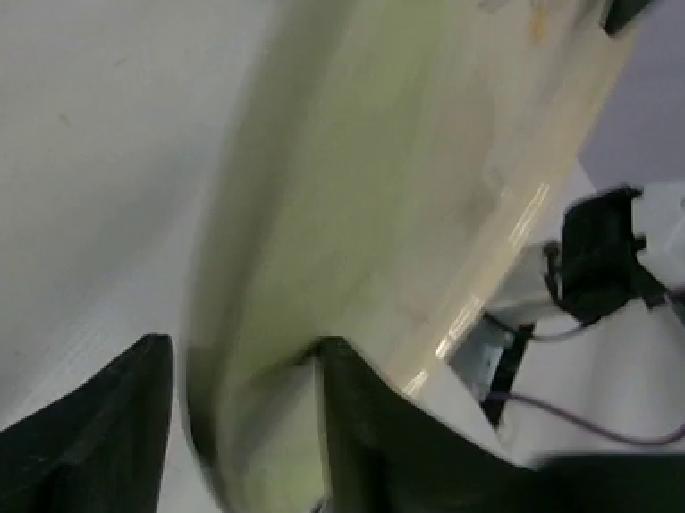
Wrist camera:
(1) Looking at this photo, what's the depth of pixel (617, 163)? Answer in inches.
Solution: Around 33.5 inches
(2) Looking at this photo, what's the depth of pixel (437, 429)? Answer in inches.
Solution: Around 3.7 inches
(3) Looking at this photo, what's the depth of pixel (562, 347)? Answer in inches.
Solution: Around 29.0 inches
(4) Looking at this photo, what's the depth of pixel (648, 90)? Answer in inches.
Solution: Around 30.9 inches
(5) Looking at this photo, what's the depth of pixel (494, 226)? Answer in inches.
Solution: Around 9.3 inches
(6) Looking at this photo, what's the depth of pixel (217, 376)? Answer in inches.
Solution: Around 4.7 inches
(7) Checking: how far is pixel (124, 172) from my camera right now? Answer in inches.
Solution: Around 16.7 inches
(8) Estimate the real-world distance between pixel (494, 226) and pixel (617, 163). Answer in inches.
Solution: Around 26.7 inches
